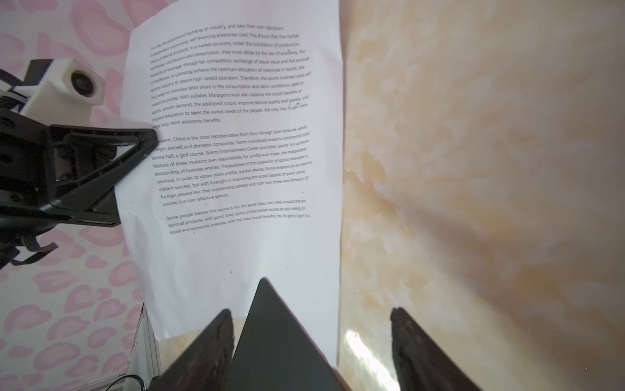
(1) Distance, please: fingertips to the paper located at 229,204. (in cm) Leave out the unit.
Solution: 14.9
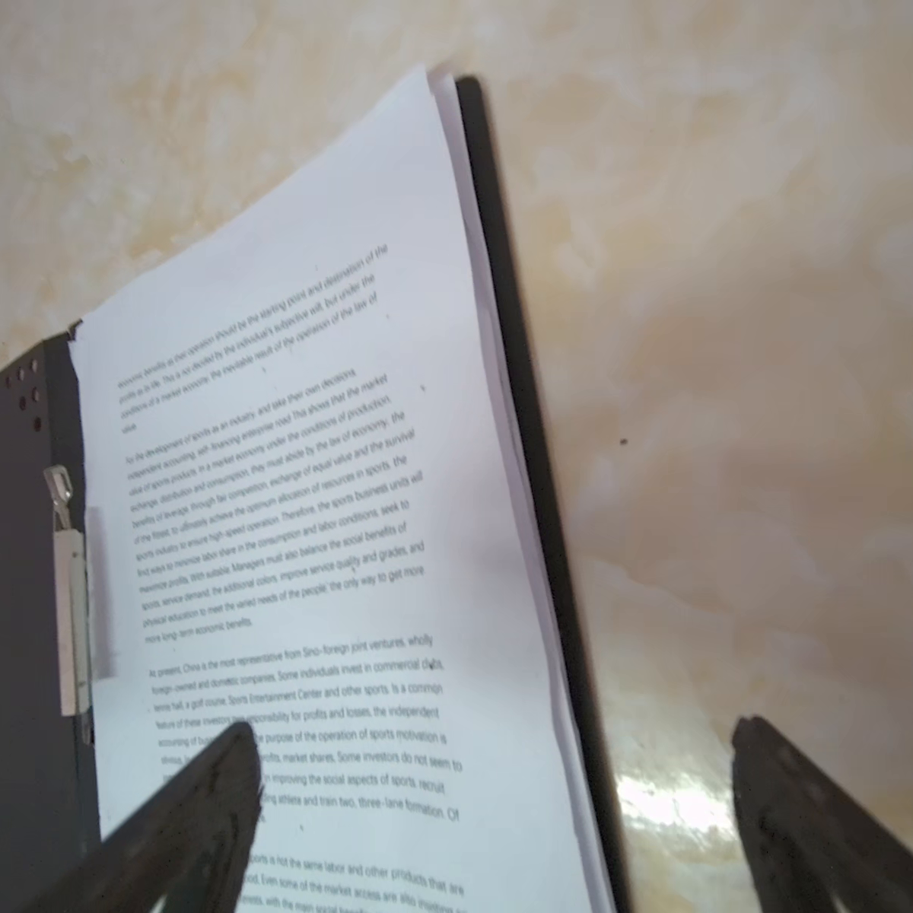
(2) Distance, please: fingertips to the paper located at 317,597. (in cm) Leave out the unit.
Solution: 9.9
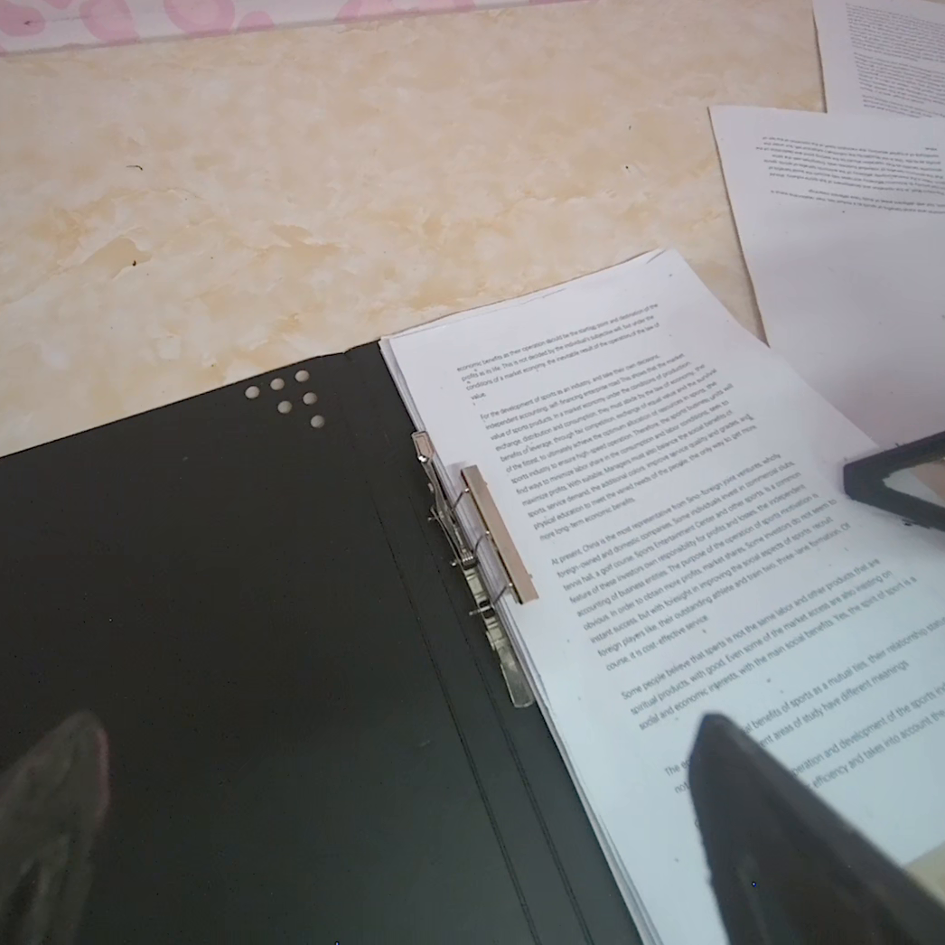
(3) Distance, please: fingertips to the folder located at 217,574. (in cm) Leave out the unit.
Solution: 22.6
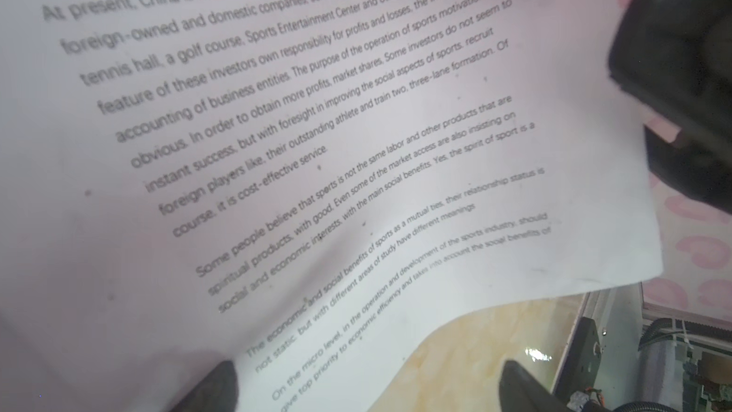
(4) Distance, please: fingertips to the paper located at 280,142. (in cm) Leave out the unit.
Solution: 7.3
